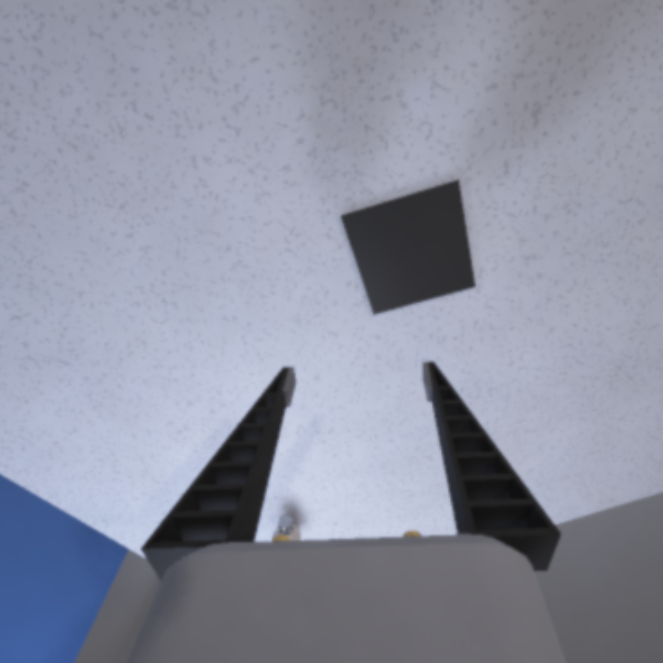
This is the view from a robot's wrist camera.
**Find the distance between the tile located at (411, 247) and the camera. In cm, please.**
22.7 centimeters

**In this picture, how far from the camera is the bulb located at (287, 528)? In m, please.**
0.371 meters

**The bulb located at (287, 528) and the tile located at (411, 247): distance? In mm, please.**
293 millimeters

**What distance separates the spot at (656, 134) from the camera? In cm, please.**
18.4 centimeters

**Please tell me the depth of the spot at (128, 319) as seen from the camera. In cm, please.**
27.0 centimeters

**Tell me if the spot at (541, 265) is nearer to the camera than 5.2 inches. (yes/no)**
No

